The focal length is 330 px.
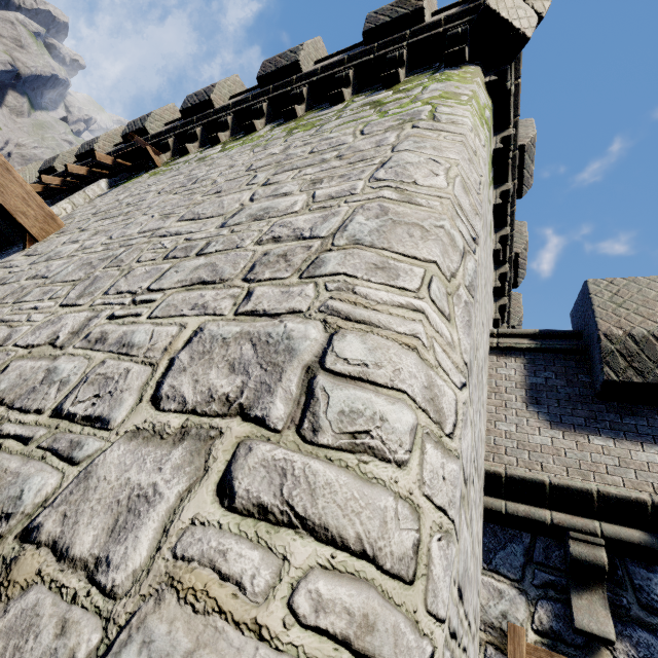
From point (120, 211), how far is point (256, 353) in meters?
5.16

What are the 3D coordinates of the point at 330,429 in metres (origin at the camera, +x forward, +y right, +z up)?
(1.21, 0.01, -0.37)

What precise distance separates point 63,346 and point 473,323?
278 centimetres

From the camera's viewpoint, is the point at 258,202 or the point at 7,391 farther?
the point at 258,202

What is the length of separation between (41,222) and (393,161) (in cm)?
620

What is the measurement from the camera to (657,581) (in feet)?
11.1

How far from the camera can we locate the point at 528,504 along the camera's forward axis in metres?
3.92

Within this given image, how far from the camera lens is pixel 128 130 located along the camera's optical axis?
446 inches

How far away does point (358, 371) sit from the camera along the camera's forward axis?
1.37 m

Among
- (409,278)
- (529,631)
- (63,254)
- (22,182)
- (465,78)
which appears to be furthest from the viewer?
(22,182)

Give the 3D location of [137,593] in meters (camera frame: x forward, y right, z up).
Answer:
(0.92, -0.54, -0.74)

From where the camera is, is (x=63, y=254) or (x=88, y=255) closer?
(x=88, y=255)

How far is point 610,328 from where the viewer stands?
436 centimetres

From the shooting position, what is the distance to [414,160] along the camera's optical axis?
9.09 feet

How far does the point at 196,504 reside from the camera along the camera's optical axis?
1063 mm

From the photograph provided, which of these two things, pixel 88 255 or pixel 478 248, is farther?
pixel 88 255

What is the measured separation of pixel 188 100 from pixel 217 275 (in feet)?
35.4

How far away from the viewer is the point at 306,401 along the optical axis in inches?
50.1

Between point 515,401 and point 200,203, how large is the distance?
16.4 ft

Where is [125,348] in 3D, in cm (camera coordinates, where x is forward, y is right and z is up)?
(196, -121, -11)

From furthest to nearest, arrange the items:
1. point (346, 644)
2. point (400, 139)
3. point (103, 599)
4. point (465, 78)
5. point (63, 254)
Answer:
point (465, 78) > point (63, 254) > point (400, 139) > point (103, 599) > point (346, 644)

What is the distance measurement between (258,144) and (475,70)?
3572 millimetres

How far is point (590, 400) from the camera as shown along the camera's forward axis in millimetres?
4445
